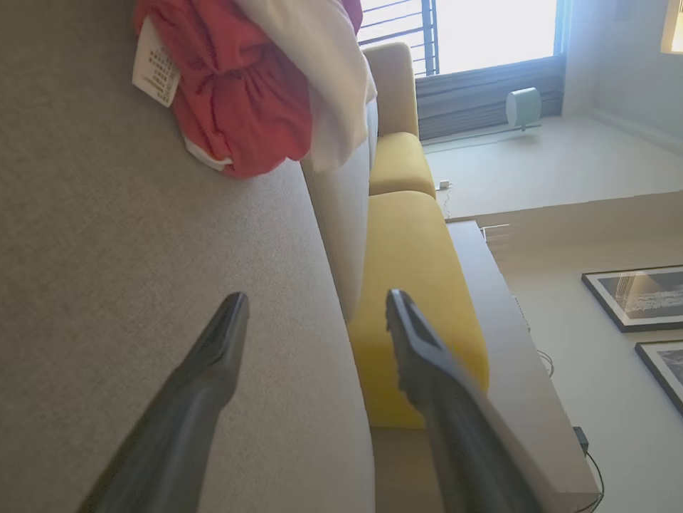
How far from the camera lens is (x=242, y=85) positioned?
18.3 centimetres

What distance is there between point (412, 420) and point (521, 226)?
4.649 ft

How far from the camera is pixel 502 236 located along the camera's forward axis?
1966 millimetres

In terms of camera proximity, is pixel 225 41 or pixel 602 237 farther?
pixel 602 237

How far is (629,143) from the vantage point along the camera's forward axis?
2411 mm

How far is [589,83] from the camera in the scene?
2987 millimetres

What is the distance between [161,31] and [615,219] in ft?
7.591

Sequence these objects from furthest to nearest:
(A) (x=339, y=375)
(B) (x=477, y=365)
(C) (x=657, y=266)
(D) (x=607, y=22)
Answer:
(D) (x=607, y=22)
(C) (x=657, y=266)
(B) (x=477, y=365)
(A) (x=339, y=375)

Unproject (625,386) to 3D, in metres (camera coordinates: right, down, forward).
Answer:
(1.013, 0.464, 1.288)

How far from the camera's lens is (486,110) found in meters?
3.115

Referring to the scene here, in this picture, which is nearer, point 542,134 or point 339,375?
point 339,375

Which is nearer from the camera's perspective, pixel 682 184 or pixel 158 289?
pixel 158 289

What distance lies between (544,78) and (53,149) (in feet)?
12.274

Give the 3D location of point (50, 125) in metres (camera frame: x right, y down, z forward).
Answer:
(-0.111, -0.050, 0.120)

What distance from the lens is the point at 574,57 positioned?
2904 mm

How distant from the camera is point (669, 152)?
221.7cm

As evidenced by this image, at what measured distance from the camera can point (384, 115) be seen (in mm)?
2471

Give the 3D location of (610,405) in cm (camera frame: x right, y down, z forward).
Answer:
(92.6, 51.4, 124.2)

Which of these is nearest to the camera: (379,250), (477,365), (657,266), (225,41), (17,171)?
(17,171)

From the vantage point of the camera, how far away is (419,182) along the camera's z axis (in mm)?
1747

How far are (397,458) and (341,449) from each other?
509 millimetres

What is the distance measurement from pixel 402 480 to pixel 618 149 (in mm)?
2583

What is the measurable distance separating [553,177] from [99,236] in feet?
8.049
